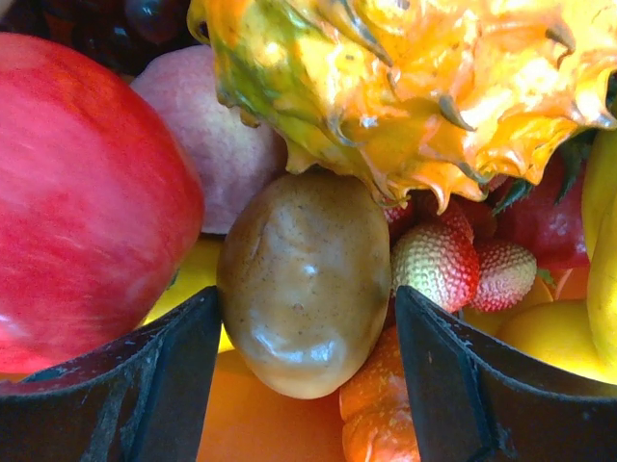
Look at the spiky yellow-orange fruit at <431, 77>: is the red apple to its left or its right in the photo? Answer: left
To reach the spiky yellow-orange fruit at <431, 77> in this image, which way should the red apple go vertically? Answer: up
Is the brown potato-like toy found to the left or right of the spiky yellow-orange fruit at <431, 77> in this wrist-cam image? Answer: left
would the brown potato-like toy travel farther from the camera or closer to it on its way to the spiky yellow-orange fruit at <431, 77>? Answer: closer
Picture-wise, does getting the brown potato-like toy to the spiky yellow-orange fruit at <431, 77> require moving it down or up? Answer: up
